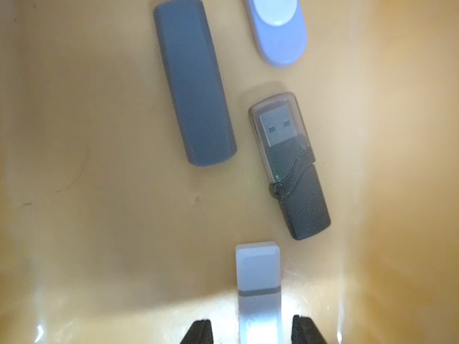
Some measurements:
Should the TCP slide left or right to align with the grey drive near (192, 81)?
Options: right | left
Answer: left
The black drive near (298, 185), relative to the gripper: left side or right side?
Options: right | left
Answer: right
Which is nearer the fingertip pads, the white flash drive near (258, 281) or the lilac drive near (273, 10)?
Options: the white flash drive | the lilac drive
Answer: the white flash drive
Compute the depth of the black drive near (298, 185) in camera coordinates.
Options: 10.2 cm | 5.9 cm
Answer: 10.2 cm
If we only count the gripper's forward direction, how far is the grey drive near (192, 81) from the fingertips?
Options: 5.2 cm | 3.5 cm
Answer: 3.5 cm
